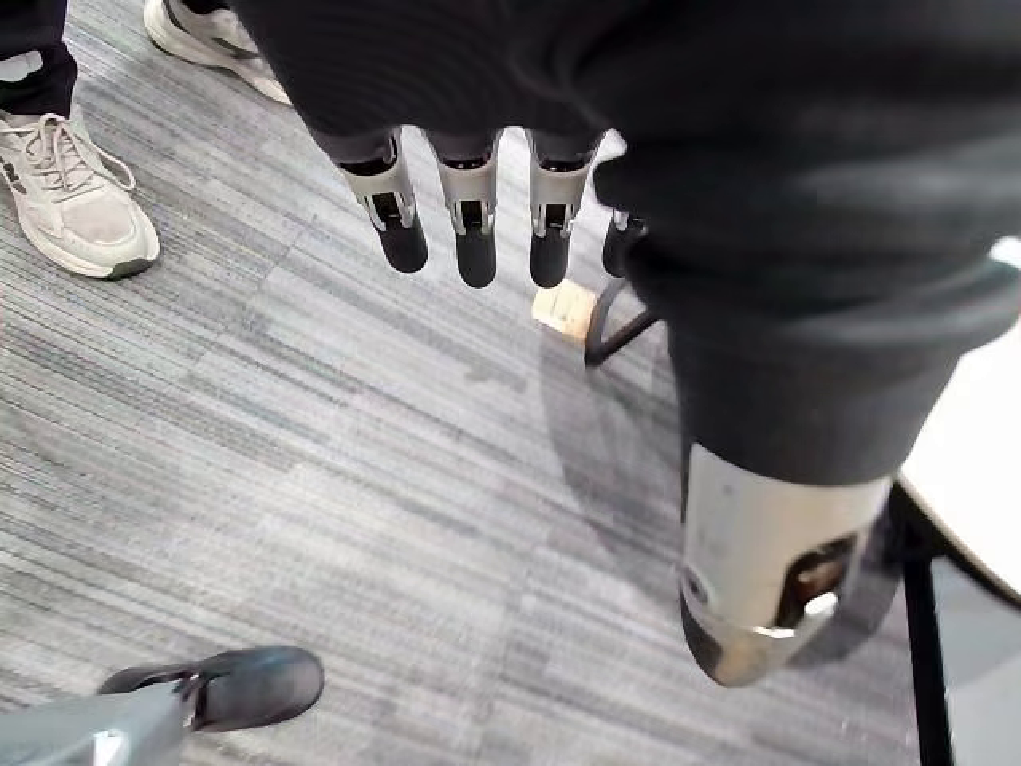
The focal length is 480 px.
Q: Planning a pinch grasp on the small wooden block @ x=562, y=307: how wide is it?
A: ~9.0 centimetres
Q: Can you tell how far the small wooden block @ x=562, y=307 is from the camera?
A: ~76.1 centimetres
